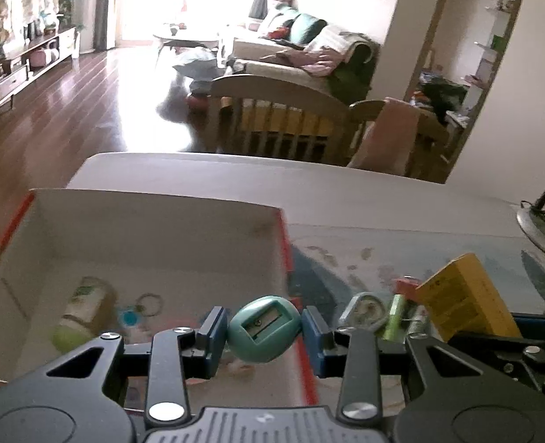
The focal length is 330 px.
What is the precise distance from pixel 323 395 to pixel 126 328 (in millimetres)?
215

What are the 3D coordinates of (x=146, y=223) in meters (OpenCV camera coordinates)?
(-0.137, 0.002, 0.342)

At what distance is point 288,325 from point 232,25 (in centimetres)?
474.1

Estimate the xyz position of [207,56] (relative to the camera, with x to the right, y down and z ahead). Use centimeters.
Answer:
(-49.4, -127.9, 229.4)

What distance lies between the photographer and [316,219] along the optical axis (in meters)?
0.524

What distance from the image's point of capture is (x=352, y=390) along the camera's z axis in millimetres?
68

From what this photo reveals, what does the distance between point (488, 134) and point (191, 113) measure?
7.101ft

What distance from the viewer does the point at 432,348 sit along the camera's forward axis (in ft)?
0.283

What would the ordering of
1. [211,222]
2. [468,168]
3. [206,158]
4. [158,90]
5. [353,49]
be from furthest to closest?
[158,90] → [353,49] → [468,168] → [206,158] → [211,222]

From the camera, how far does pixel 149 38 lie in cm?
402.7

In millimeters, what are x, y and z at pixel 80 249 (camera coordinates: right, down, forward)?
(-233, 32, 351)

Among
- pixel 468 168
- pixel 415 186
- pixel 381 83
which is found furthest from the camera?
pixel 381 83

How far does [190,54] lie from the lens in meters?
2.298

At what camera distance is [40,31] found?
2.519m

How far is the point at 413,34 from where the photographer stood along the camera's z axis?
1.812 m

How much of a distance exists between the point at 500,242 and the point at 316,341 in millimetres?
705

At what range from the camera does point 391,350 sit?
3.81 inches

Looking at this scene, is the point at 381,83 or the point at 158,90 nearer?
the point at 381,83

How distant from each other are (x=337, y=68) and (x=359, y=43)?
25.2cm

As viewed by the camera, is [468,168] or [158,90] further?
[158,90]

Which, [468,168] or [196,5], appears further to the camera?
[196,5]

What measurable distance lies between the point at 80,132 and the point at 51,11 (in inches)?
85.56

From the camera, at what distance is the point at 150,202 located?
12.87 inches
